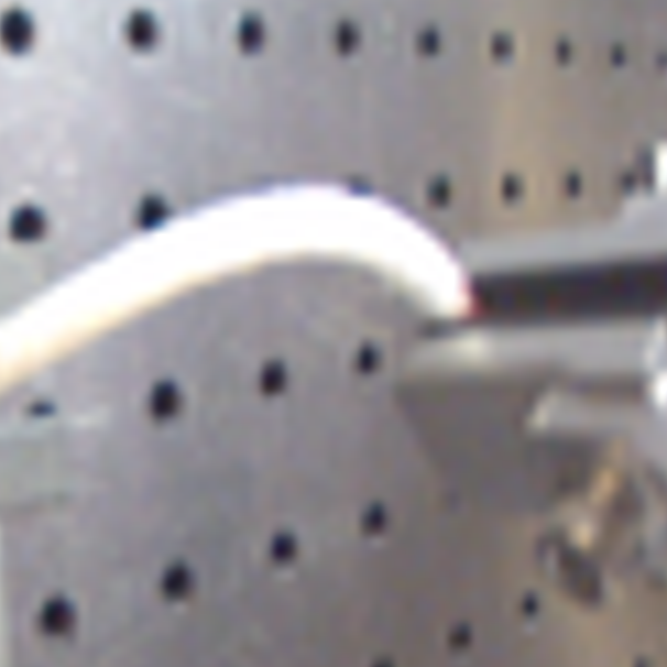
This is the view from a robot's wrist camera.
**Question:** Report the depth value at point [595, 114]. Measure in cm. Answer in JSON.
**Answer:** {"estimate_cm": 29.9}

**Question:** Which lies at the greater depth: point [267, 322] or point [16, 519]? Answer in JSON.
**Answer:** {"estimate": "point [267, 322]"}

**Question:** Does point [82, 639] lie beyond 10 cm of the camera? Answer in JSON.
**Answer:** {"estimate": true}

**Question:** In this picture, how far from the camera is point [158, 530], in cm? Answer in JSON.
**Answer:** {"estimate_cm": 20.4}

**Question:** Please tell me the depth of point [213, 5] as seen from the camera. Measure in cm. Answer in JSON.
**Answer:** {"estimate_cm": 21.3}

